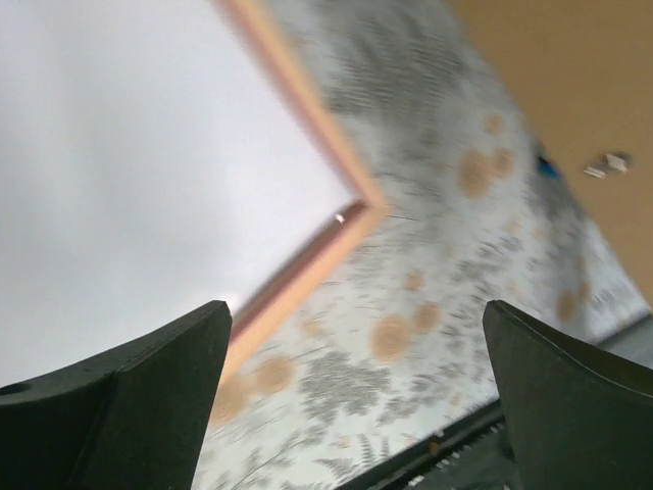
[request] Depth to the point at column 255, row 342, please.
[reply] The point at column 255, row 342 appears at a camera distance of 314 millimetres.
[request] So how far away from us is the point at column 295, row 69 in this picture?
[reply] The point at column 295, row 69 is at a depth of 312 millimetres.
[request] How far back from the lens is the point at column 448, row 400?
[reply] Looking through the camera, the point at column 448, row 400 is about 414 millimetres away.
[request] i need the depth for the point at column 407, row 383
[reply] Along the camera's viewing axis, the point at column 407, row 383 is 386 millimetres out.
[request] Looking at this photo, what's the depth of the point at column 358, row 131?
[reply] The point at column 358, row 131 sits 341 millimetres from the camera.
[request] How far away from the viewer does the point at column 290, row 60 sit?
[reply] The point at column 290, row 60 appears at a camera distance of 310 millimetres.
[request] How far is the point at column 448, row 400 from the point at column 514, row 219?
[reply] The real-world distance between the point at column 448, row 400 and the point at column 514, row 219 is approximately 194 millimetres.
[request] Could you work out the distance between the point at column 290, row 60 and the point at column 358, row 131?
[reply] The point at column 290, row 60 and the point at column 358, row 131 are 71 millimetres apart.
